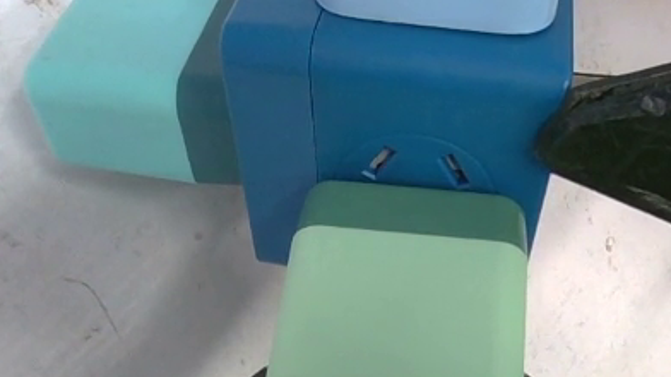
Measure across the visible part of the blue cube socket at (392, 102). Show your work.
Physical size ~ 5.1 cm
Endpoints: (222, 64), (534, 135)
Size in pixels = sqrt((534 - 222)**2 + (135 - 64)**2) = 320 px
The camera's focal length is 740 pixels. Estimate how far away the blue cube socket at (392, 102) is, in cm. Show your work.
Distance = focal length * physical size / size in pixels = 740 * 5.1 / 320 = 11.8 cm
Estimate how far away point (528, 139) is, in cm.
12.2
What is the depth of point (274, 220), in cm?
14.3
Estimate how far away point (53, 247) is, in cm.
17.5
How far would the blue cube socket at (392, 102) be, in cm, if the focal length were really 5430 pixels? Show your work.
Distance = focal length * physical size / size in pixels = 5430 * 5.1 / 320 = 86.5 cm
